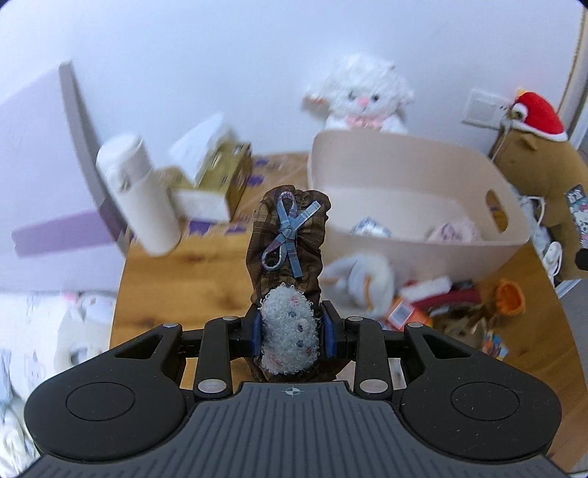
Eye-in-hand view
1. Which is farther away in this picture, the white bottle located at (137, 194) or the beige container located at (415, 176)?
The beige container
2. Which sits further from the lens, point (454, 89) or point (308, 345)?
Point (454, 89)
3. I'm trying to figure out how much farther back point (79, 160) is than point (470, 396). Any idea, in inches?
12.7 inches
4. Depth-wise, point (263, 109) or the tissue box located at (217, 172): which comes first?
The tissue box located at (217, 172)
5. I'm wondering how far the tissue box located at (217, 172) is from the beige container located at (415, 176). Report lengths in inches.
12.7 inches
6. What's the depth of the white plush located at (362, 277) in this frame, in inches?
10.4 inches
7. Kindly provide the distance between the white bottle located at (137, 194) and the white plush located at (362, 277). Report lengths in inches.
10.8 inches
